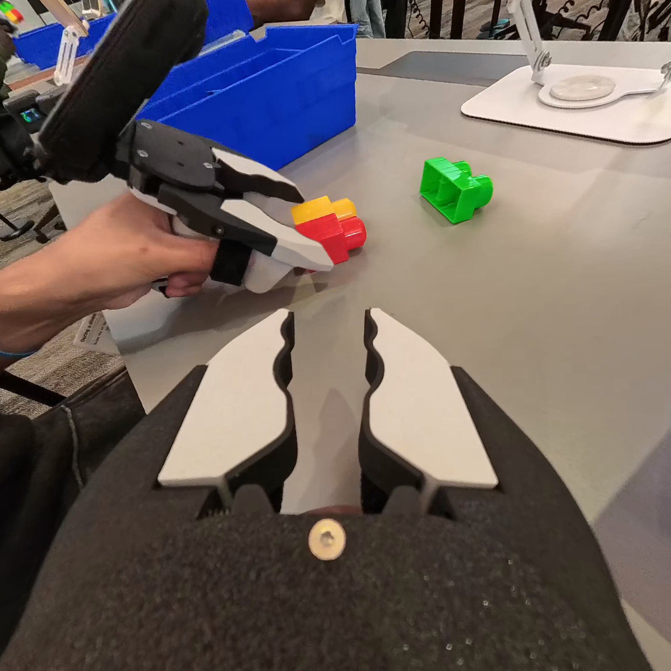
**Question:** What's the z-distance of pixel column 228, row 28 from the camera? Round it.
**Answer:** 0.74 m.

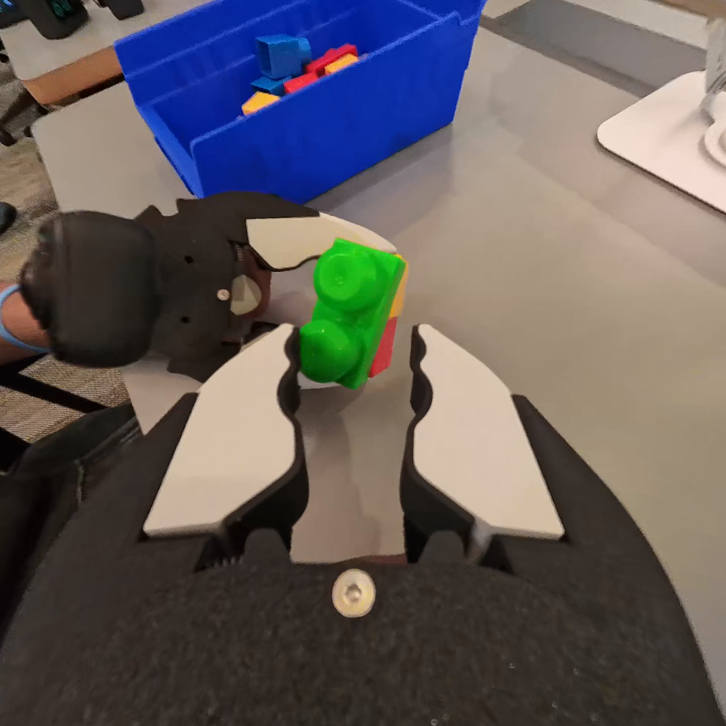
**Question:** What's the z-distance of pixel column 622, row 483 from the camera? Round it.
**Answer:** 0.21 m.

